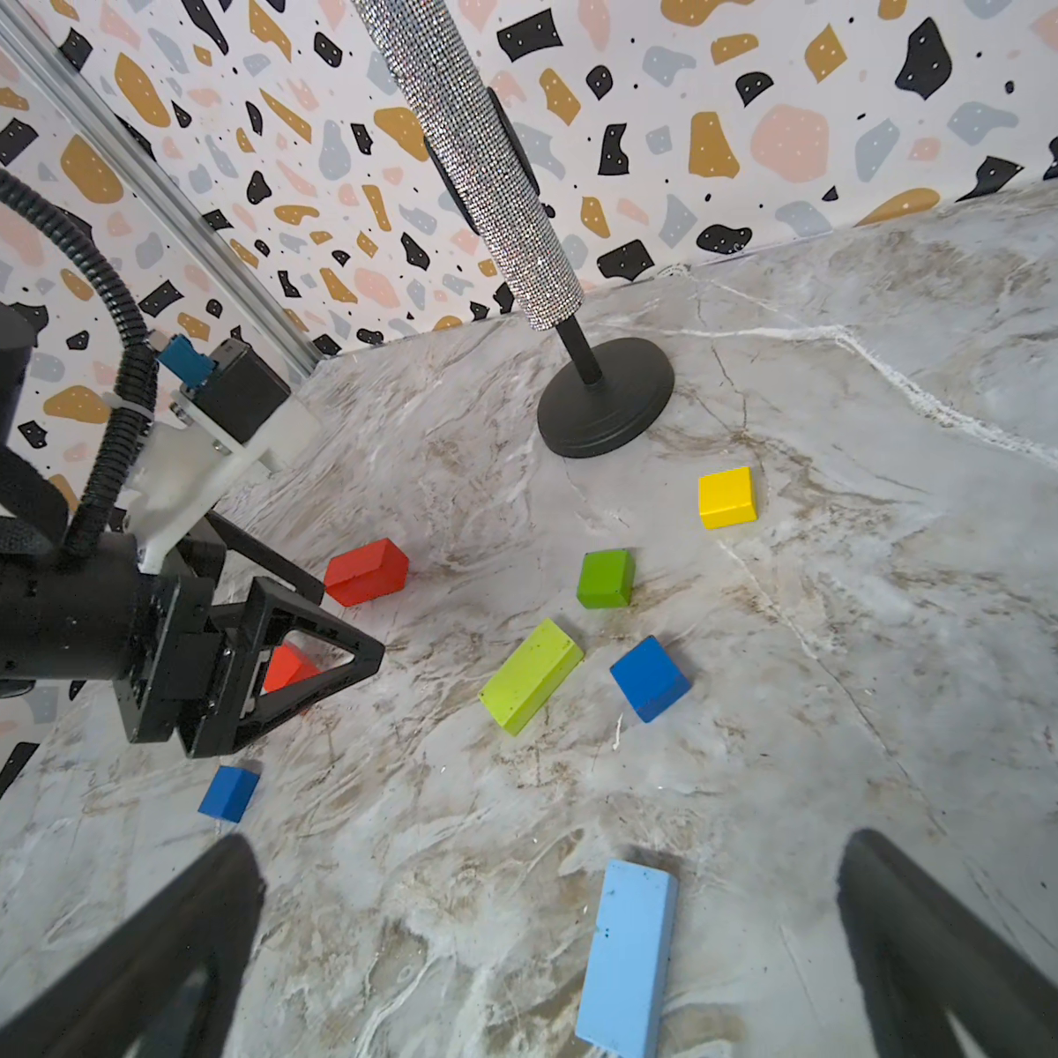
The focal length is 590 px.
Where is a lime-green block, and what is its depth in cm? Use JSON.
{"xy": [525, 681], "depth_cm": 34.1}
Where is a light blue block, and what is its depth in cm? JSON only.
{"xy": [637, 901], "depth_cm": 24.6}
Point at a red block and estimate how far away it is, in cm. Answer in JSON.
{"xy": [366, 575], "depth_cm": 45.3}
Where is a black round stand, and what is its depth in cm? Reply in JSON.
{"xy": [607, 394], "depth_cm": 45.5}
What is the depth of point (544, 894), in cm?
28.1
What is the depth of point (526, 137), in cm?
54.1
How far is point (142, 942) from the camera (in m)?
0.070
